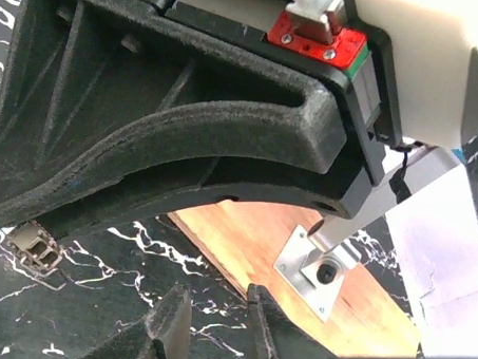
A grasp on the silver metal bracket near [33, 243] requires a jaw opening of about 1.7 cm.
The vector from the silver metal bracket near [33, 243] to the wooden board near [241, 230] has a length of 41.6 cm.
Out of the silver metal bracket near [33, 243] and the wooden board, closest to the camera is the silver metal bracket.
